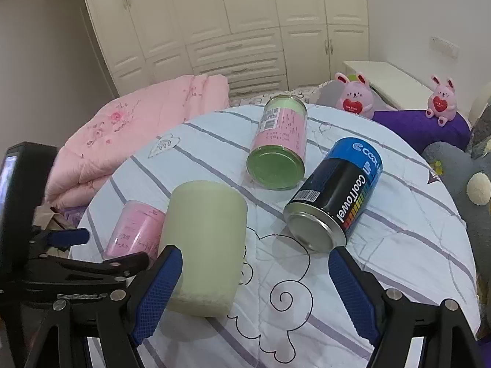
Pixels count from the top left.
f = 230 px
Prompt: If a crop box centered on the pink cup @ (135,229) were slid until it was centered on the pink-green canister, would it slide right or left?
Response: Right

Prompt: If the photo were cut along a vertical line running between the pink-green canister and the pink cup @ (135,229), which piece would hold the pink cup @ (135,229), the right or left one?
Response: Left

